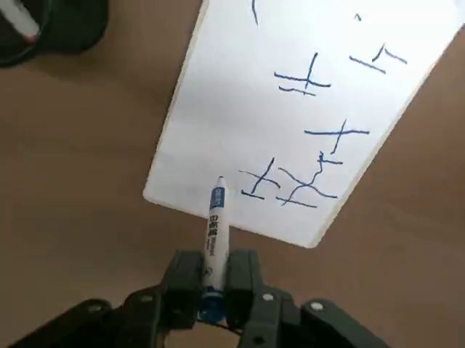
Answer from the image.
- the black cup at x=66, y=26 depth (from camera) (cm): 17.8
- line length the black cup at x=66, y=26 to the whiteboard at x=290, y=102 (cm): 19.0
